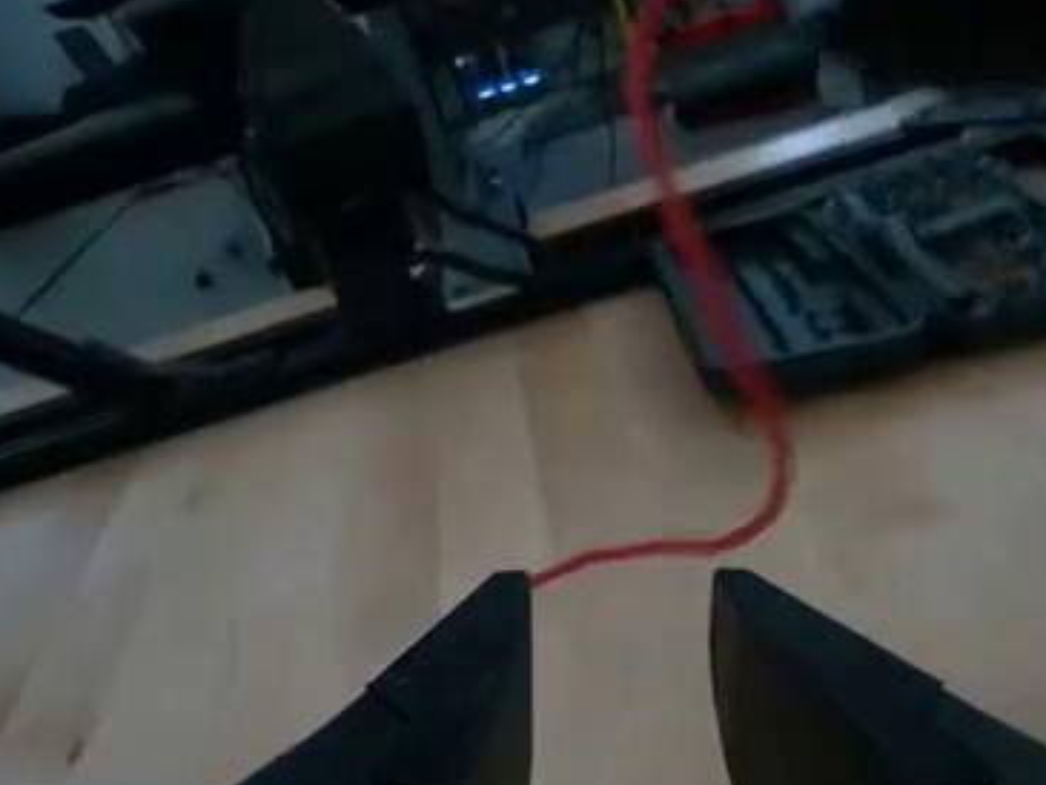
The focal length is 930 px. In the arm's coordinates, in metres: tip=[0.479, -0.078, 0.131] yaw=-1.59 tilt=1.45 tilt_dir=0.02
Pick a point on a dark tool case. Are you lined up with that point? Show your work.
Dark tool case: at (901, 259)
Spot straight below the gripper: below the picture
Gap right in the picture: about 0.128 m
Gap up in the picture: about 0.305 m
Picture right, in the arm's axes = (cos(yaw), sin(yaw)) = (cos(-1.59), sin(-1.59)) = (-0.019, -1.000)
Picture up, in the arm's axes = (-sin(yaw), cos(yaw)) = (1.000, -0.019)
Move = gap right * picture right + gap up * picture up = 0.128 * (-0.019, -1.000) + 0.305 * (1.000, -0.019) = (0.303, -0.134) m
New position = tip + move = (0.479, -0.078) + (0.303, -0.134) = (0.782, -0.212) m
Length of the move = sqrt(0.303^2 + (-0.134)^2) = 0.331 m
Lined up (within 0.02 m)? 0.331 >= 0.02, so no
